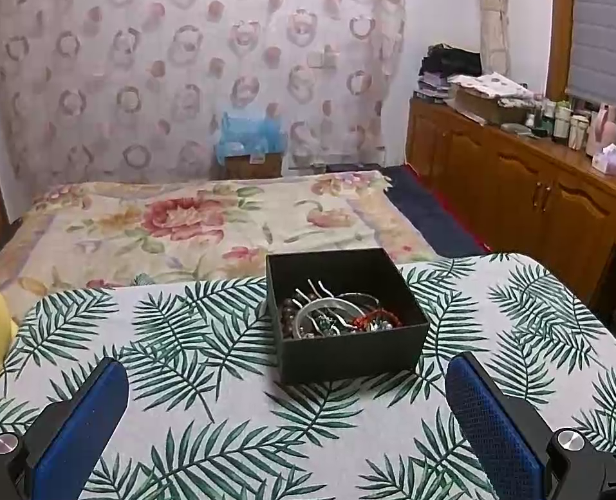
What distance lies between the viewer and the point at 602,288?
1.166 meters

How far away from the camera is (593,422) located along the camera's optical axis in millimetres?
279

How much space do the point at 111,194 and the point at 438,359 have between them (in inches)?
51.29

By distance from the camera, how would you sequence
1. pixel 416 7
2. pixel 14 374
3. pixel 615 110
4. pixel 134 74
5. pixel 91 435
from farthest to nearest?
pixel 416 7, pixel 134 74, pixel 615 110, pixel 14 374, pixel 91 435

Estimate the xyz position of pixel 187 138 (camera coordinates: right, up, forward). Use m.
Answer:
(-0.652, 0.608, 2.033)

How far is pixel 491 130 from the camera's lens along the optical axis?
1632 millimetres

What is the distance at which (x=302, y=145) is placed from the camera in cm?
221.6

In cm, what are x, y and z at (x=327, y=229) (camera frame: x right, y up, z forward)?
(6.0, 6.2, 119.8)

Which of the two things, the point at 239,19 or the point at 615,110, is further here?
the point at 239,19

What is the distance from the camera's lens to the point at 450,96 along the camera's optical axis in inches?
76.44

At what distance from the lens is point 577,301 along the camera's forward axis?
43.8 centimetres

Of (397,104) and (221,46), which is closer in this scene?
(221,46)

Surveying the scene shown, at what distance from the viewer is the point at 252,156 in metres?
1.988

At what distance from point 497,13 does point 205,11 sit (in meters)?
1.590

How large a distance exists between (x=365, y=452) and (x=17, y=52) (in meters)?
2.316

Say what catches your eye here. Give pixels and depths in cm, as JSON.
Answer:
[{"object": "leaf-print cloth", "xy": [224, 486], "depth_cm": 24.2}, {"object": "black box", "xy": [347, 357], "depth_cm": 32.1}, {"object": "jewelry", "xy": [340, 315], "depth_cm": 37.9}]

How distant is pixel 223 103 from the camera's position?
2011 mm

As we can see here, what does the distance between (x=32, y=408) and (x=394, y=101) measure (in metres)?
2.356
